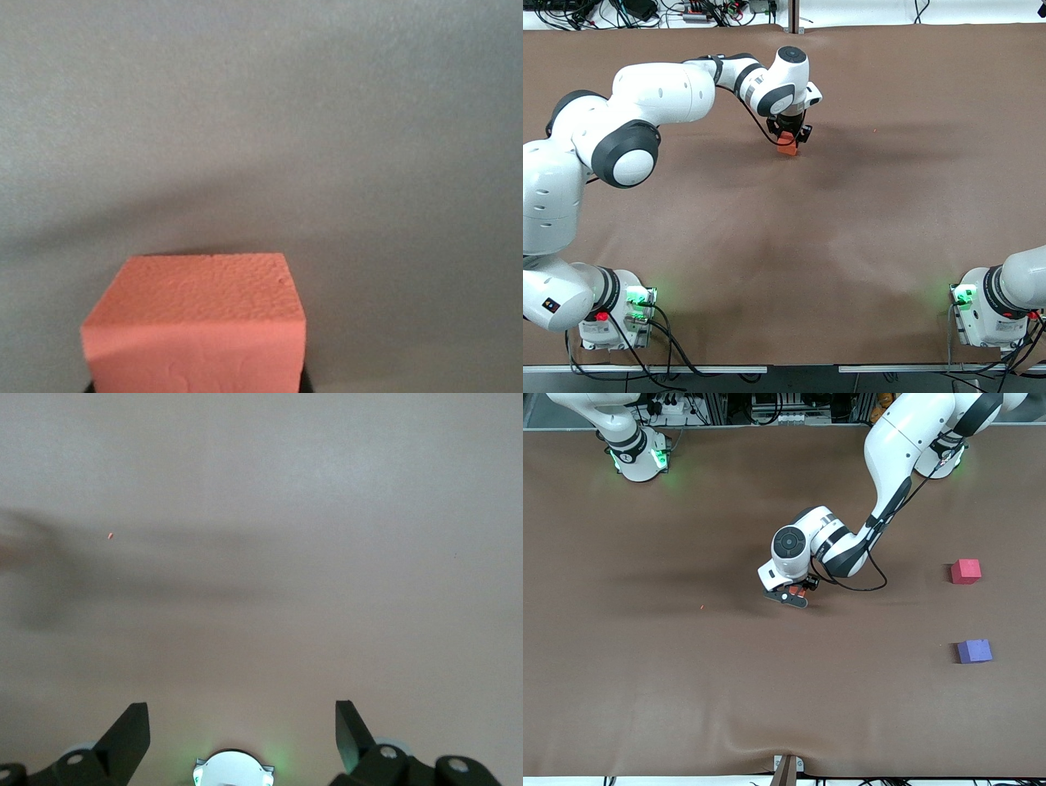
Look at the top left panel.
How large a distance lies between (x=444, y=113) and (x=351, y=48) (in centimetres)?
4.0

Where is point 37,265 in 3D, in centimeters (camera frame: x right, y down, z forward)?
(-8.7, 2.6, 16.4)

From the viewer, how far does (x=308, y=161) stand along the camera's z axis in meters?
0.162

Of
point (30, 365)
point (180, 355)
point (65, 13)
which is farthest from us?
point (30, 365)

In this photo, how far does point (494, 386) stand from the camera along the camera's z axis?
0.603ft

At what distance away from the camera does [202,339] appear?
0.113 m

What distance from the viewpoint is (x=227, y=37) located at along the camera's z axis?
0.153 m

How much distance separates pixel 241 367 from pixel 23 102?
11.7 cm

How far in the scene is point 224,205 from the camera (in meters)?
0.164

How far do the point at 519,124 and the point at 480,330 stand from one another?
80 mm

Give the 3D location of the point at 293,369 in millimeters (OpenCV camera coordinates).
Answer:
(9, 47, 118)

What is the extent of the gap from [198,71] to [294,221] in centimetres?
6.3

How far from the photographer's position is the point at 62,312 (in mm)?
169

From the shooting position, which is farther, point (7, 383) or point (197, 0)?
point (7, 383)

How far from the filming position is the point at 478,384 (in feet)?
0.601

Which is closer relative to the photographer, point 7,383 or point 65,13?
point 65,13

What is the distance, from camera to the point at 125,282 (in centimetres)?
14.1

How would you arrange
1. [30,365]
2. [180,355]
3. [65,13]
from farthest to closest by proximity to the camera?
[30,365] > [65,13] > [180,355]

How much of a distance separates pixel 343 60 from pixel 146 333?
0.358 ft

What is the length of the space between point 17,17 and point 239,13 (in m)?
0.075

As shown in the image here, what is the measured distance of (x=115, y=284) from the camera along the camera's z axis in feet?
0.456

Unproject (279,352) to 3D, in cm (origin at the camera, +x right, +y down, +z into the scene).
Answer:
(0.5, 4.1, 11.6)

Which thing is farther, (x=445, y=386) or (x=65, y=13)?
(x=445, y=386)
